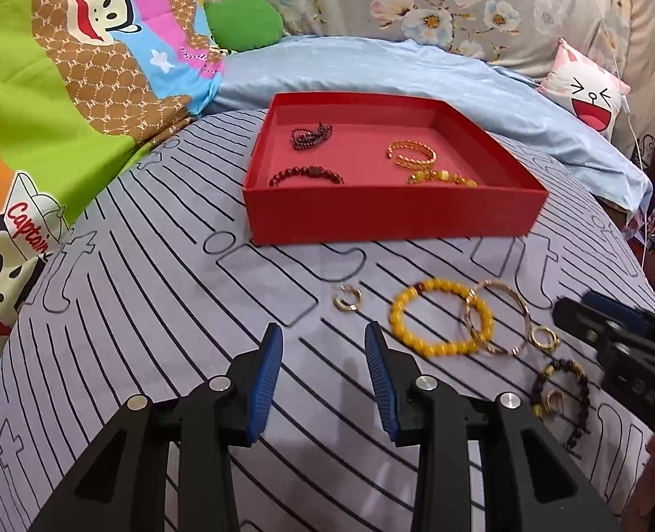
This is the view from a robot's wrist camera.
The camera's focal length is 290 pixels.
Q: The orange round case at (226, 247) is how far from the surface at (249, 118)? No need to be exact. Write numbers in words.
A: not in frame
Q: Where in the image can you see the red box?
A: (392, 214)
